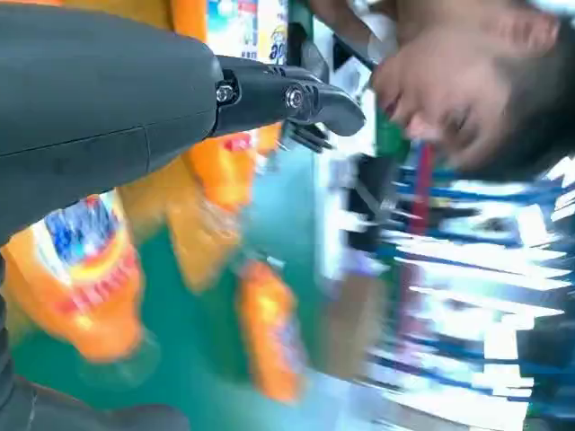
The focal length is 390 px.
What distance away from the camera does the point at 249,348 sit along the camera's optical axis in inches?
22.97

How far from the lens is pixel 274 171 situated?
0.600m

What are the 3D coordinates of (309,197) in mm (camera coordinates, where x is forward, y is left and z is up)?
(737, -40, 34)

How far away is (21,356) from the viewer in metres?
0.267

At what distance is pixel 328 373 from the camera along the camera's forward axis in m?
0.979

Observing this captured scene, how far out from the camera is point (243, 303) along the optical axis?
54.2cm

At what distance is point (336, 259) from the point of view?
925 mm

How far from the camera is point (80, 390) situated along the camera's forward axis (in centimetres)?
32.0

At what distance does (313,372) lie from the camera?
877 mm

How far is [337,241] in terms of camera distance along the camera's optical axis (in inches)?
36.10

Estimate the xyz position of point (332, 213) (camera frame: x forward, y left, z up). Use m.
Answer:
(0.867, -0.098, 0.005)
